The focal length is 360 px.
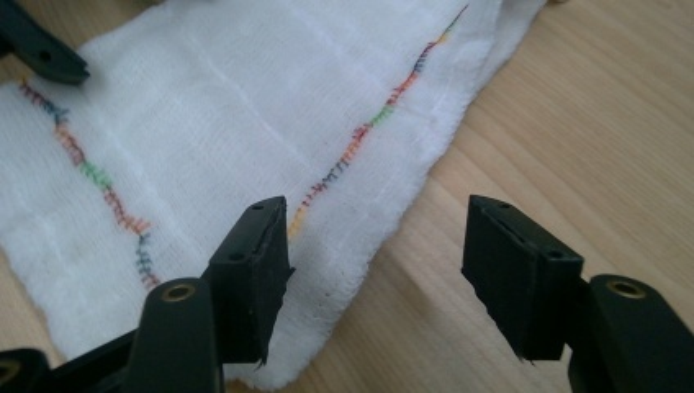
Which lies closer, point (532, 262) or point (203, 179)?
point (532, 262)

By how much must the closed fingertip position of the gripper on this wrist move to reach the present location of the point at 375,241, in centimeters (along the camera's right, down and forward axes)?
(0.1, 0.6, 0.1)

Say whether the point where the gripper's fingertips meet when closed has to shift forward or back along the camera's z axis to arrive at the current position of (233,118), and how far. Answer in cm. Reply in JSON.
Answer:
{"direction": "forward", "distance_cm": 2.1}

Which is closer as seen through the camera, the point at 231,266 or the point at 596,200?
the point at 231,266

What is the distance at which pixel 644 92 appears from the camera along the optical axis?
0.584 ft

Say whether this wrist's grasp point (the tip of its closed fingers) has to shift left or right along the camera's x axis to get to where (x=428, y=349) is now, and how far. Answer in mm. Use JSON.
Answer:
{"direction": "right", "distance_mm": 18}

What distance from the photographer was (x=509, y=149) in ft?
0.503

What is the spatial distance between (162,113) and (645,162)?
8.03 inches

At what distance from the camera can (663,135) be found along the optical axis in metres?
0.167

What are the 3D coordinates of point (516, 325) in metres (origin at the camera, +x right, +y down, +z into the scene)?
(0.036, 0.027, 0.074)

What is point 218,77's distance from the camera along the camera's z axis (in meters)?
0.146

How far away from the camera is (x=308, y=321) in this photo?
3.77 inches

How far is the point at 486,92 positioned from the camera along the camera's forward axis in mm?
166

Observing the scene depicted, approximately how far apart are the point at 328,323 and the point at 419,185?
0.059 meters

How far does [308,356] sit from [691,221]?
16.6 centimetres

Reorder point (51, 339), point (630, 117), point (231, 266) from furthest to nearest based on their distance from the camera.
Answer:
point (630, 117), point (51, 339), point (231, 266)

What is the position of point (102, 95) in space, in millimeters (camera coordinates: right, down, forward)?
(-91, -38, 131)

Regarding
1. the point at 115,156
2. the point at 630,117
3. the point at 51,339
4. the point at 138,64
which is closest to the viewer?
the point at 51,339

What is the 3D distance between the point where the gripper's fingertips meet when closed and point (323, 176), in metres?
0.025

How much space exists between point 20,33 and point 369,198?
13.7 centimetres

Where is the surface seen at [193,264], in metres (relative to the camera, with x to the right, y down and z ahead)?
(-0.042, 0.019, 0.098)

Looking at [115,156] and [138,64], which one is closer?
[115,156]

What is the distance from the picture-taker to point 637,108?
0.566 feet

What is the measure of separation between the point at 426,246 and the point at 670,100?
0.515 feet

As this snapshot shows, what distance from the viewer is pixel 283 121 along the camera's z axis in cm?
13.6

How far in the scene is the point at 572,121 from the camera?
0.164m

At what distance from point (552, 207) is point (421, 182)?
5.7 cm
